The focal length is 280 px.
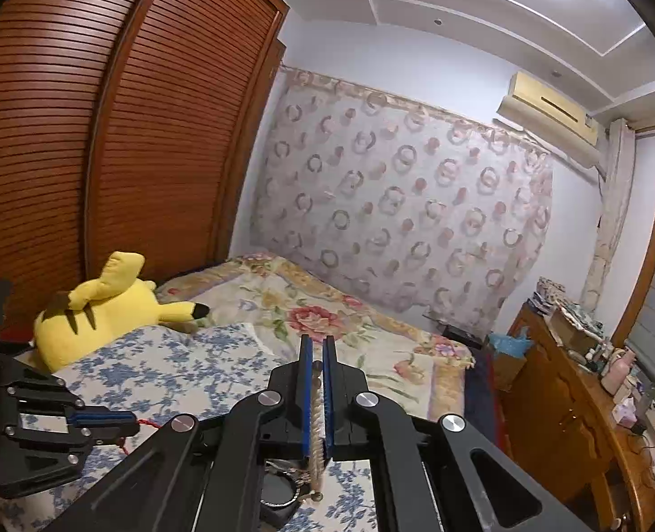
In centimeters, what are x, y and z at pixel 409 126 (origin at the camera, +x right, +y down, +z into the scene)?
(60.7, -102.5, 178.5)

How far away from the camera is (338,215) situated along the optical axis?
210.6cm

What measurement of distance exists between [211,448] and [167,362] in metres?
0.434

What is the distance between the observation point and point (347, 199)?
6.751ft

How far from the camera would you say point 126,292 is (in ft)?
1.962

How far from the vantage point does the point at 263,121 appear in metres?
2.039

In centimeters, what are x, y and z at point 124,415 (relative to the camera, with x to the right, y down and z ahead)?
(-15.4, 11.2, 14.4)

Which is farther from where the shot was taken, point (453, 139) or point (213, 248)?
point (453, 139)

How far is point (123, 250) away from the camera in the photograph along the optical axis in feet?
2.651

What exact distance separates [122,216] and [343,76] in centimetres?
190.4

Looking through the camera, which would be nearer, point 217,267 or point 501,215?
point 217,267

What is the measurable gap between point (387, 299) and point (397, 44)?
6.885 ft

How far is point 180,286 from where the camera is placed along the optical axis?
99.7 cm

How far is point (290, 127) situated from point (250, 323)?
5.639ft

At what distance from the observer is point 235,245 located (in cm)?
237.6

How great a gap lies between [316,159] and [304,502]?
2.122 metres

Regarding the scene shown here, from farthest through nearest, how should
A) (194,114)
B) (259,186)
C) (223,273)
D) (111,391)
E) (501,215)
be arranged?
(259,186)
(501,215)
(223,273)
(194,114)
(111,391)

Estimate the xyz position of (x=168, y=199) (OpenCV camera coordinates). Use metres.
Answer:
(-0.631, -0.273, 0.950)

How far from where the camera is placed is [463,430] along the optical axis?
0.194ft

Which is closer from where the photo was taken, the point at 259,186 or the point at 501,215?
the point at 501,215

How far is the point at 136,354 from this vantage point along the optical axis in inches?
14.95

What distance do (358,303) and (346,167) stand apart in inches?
42.98

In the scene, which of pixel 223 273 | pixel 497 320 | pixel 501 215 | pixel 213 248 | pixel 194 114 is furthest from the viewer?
pixel 497 320
